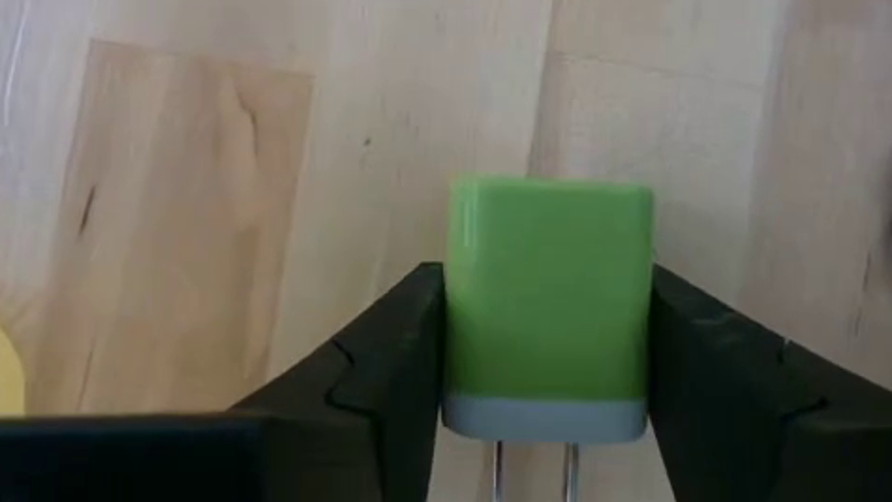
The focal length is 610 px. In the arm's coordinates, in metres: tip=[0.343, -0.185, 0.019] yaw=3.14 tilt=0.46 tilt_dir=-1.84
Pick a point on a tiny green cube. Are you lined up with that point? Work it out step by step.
Tiny green cube: pixel (549, 282)
Spot straight below the gripper: (540, 291)
Offset right in the image ~ -0.003 m
Offset up in the image ~ 0.003 m
Image right, in the arm's axes = (cos(yaw), sin(yaw)) = (cos(3.14), sin(3.14)) = (-1.000, 0.002)
Image up, in the arm's axes = (-sin(yaw), cos(yaw)) = (-0.002, -1.000)
Move = offset right * image right + offset up * image up = -0.003 * (-1.000, 0.002) + 0.003 * (-0.002, -1.000) = (0.003, -0.003) m
New position = tip + move = (0.343, -0.185) + (0.003, -0.003) = (0.346, -0.188) m
Distance to move = sqrt(0.003**2 + (-0.003)**2) = 0.004 m
Lined up (within 0.02 m)? 0.004 < 0.02, so yes
